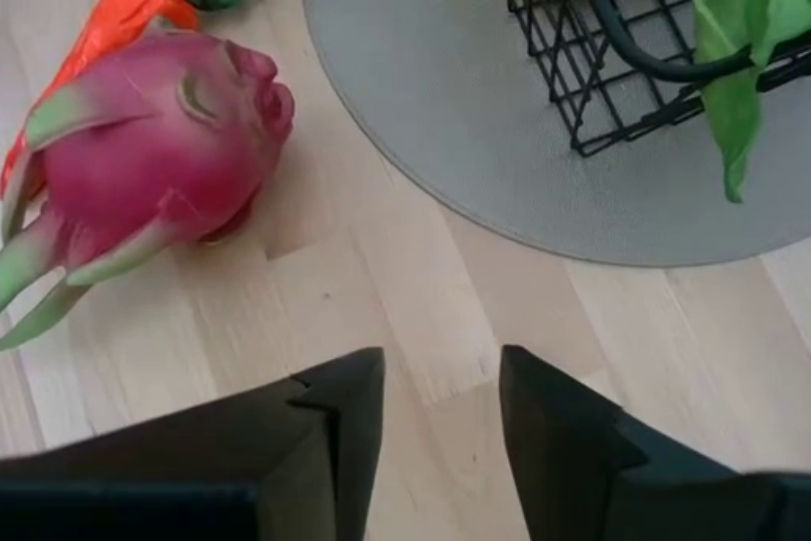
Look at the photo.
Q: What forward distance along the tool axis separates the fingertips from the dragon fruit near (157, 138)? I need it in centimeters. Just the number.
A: 9.9
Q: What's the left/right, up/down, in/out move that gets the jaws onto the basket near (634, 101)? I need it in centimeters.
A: 11.5 right, 5.2 up and 18.9 forward
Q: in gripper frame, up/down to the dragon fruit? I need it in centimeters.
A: 4.0 up
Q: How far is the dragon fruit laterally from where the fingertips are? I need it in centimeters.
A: 9.9 left
